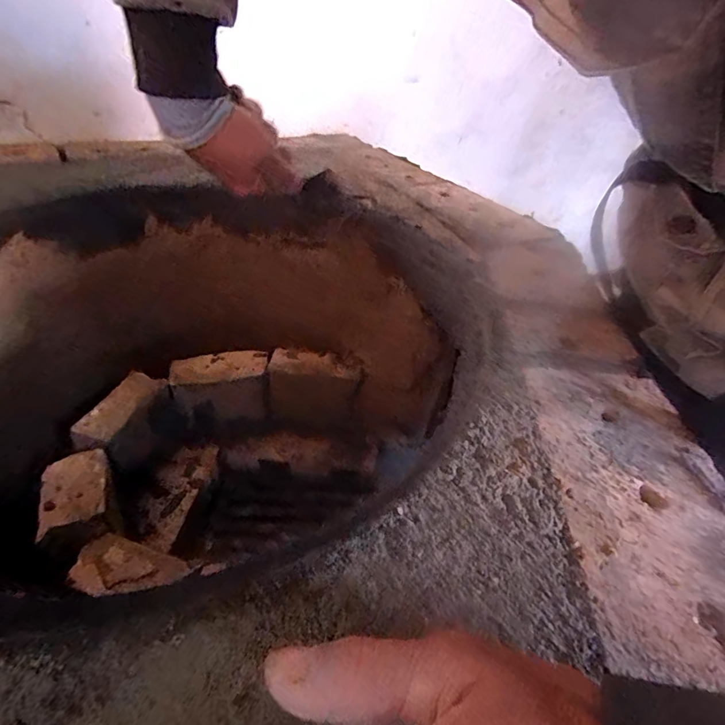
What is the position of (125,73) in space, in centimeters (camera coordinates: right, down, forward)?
(-40.0, -48.7, 74.5)

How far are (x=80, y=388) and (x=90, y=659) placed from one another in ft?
1.840

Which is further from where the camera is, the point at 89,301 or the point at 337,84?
the point at 337,84

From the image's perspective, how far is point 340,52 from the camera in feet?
2.917

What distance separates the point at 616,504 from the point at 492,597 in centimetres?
10.1

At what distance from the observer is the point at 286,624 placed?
184 millimetres

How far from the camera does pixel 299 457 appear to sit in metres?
0.660

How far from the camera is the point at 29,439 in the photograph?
22.83 inches

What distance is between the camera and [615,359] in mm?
359

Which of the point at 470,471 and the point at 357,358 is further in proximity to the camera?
the point at 357,358

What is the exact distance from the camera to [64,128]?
2.376 ft

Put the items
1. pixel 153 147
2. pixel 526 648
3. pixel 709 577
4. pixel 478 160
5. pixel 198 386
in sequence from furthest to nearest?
pixel 478 160
pixel 153 147
pixel 198 386
pixel 709 577
pixel 526 648

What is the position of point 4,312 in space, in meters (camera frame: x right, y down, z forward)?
(-0.434, -0.060, 0.535)

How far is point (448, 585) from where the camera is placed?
205 mm

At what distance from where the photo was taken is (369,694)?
0.436 feet

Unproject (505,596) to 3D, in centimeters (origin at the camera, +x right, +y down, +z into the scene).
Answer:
(6.6, 10.8, 20.3)

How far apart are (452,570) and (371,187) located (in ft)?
2.021

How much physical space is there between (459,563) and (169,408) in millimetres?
507

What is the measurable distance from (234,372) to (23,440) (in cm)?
27.8

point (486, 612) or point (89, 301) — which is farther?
point (89, 301)

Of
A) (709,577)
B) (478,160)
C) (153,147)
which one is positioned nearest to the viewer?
(709,577)

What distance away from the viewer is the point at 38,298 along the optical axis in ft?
1.854

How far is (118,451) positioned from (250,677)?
17.06 inches
